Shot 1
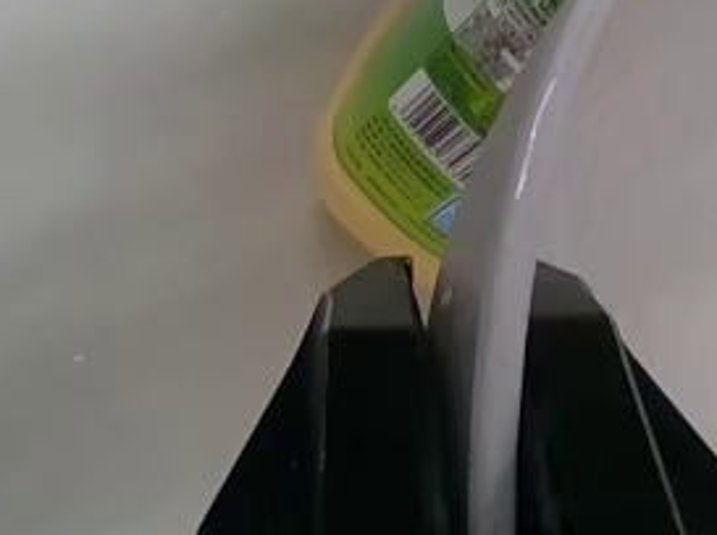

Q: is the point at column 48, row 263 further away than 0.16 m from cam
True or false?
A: true
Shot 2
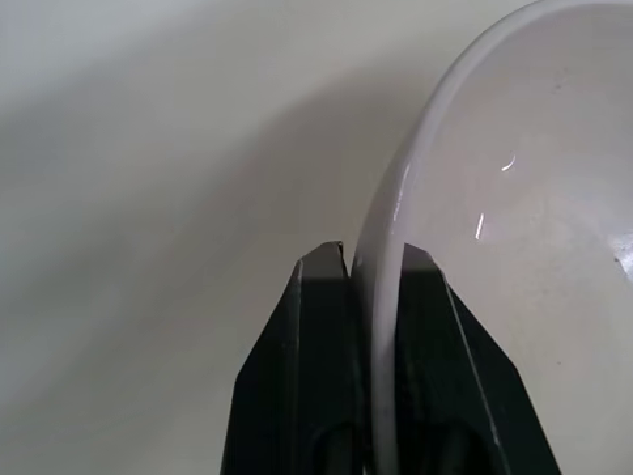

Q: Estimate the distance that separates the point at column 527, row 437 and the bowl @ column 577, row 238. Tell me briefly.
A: 0.099 m
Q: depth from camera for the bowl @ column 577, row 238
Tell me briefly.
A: Roughly 0.141 m from the viewpoint.
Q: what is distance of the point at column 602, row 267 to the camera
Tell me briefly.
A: It's 0.144 m away.
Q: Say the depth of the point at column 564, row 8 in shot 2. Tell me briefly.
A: About 0.085 m from the camera.
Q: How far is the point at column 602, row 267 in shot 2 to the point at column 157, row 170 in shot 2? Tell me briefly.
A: About 0.140 m, straight-line.
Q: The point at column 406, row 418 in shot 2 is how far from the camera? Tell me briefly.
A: 0.063 m from the camera.
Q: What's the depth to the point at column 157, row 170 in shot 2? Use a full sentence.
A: The point at column 157, row 170 in shot 2 sits about 0.171 m away.
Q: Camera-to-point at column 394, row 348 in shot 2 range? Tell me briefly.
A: About 0.067 m from the camera.
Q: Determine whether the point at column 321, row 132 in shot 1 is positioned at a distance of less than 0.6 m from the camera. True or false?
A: true
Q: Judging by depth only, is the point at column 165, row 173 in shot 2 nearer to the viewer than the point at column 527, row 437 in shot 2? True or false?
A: false
